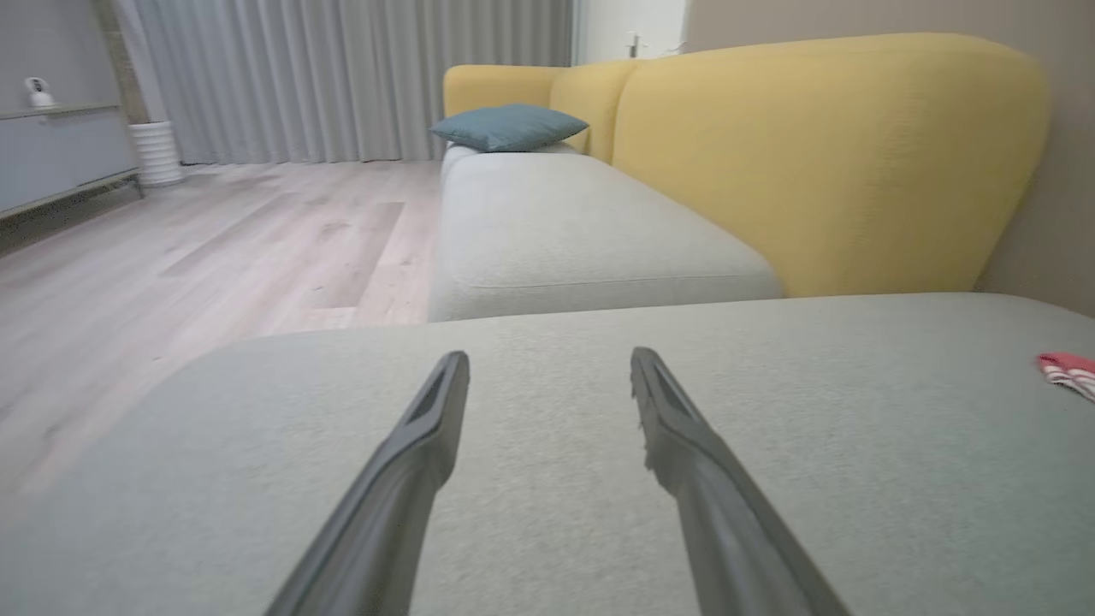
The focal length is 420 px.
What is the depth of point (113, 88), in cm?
227.4
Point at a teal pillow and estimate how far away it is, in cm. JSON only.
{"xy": [511, 127], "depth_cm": 155.8}
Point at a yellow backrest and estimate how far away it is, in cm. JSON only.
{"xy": [849, 146], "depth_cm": 58.1}
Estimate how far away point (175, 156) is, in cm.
255.8
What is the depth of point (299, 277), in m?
1.377
